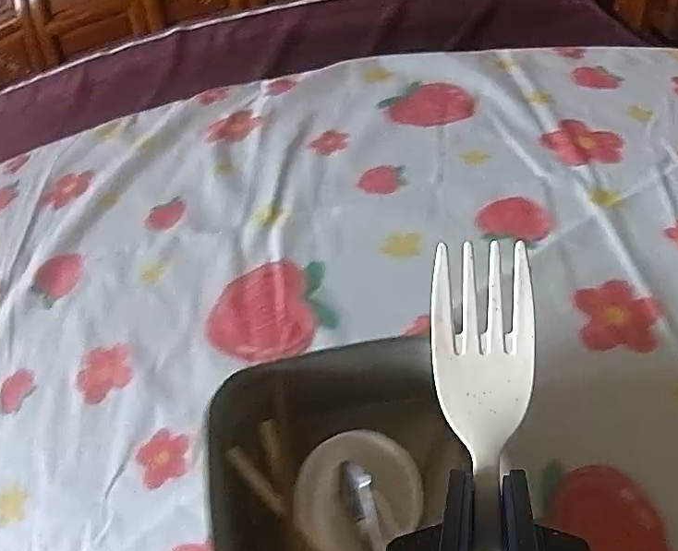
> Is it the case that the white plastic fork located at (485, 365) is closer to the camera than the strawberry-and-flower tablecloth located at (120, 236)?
Yes
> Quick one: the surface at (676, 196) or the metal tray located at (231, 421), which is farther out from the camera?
surface at (676, 196)
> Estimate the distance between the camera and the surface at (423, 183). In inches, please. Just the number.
16.1
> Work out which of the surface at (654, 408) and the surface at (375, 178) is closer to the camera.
surface at (654, 408)
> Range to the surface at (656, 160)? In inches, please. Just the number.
15.6
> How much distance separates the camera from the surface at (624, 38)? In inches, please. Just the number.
30.6
